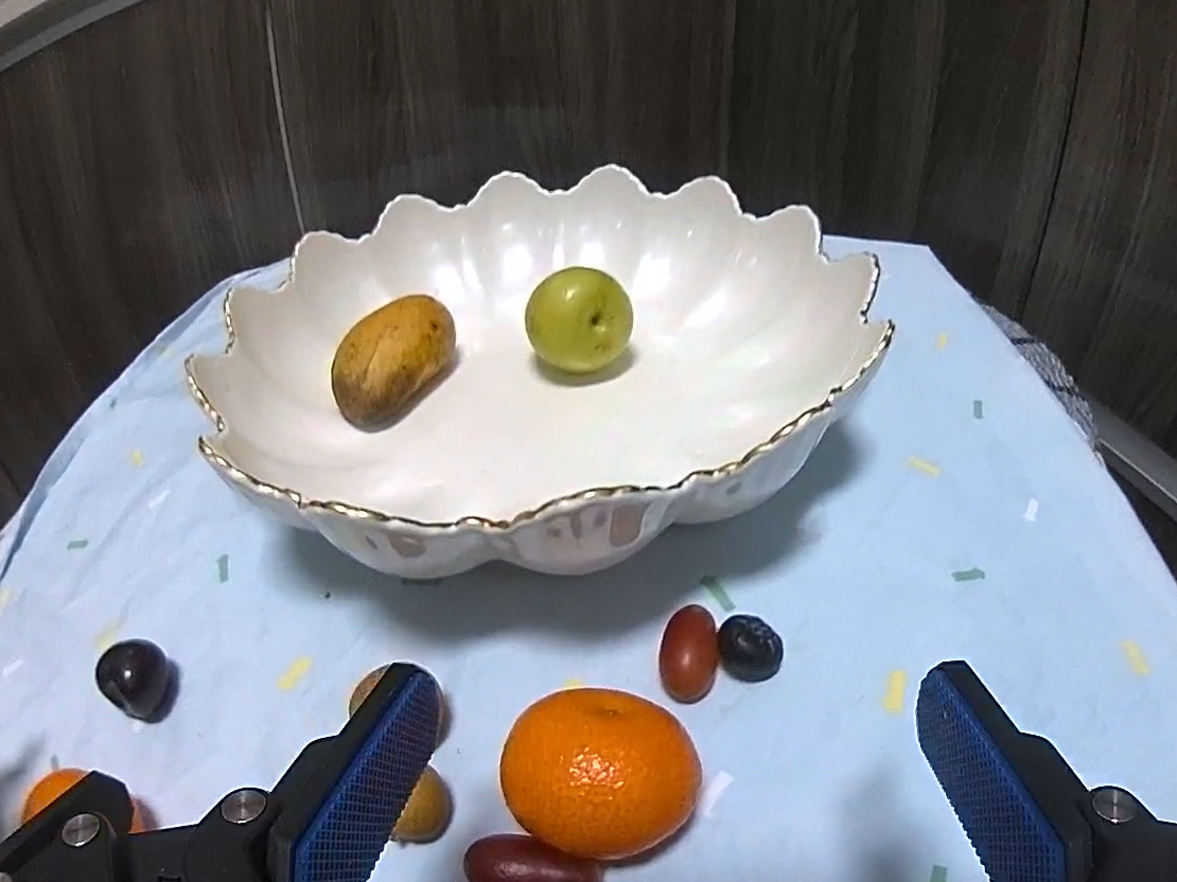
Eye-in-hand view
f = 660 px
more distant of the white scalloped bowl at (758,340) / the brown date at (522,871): The white scalloped bowl
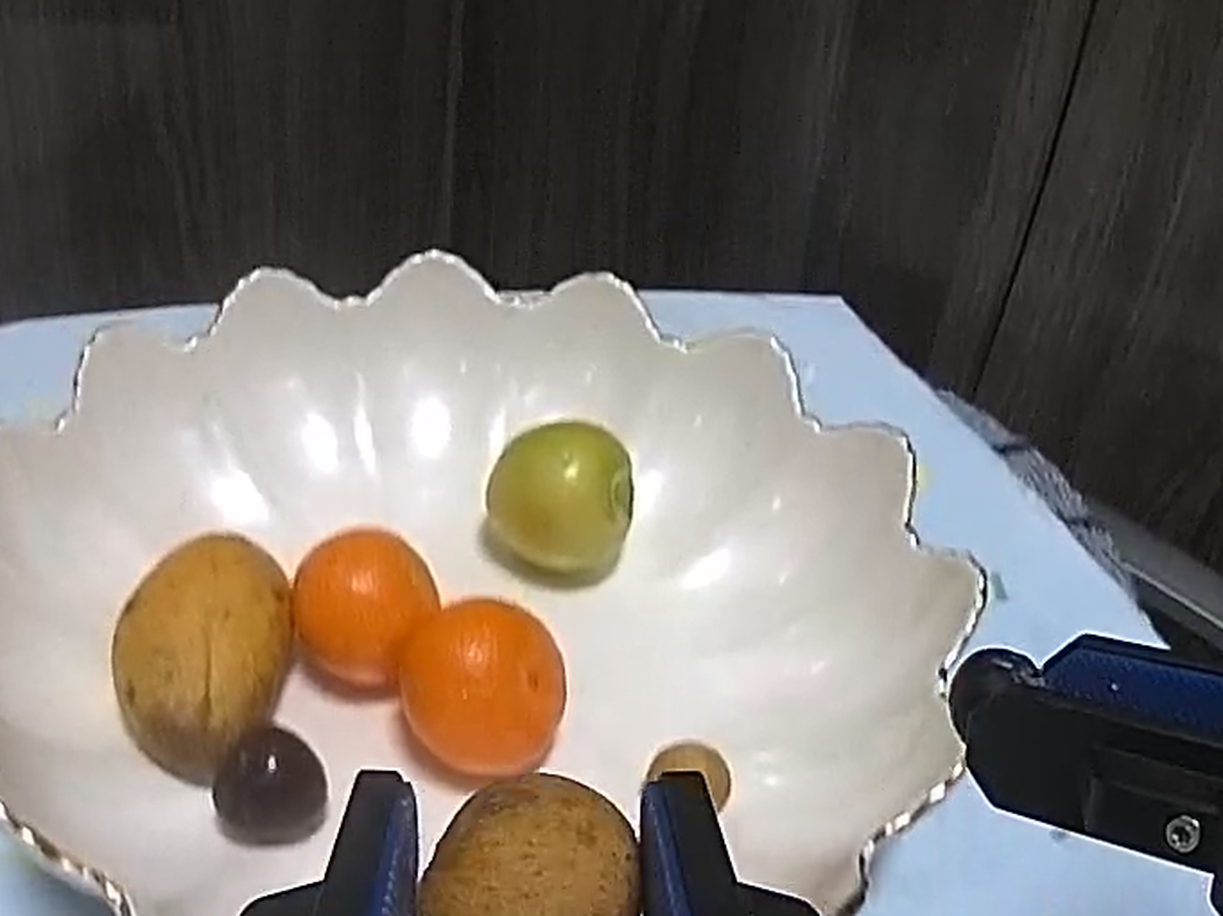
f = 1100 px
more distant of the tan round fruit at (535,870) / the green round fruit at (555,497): The green round fruit
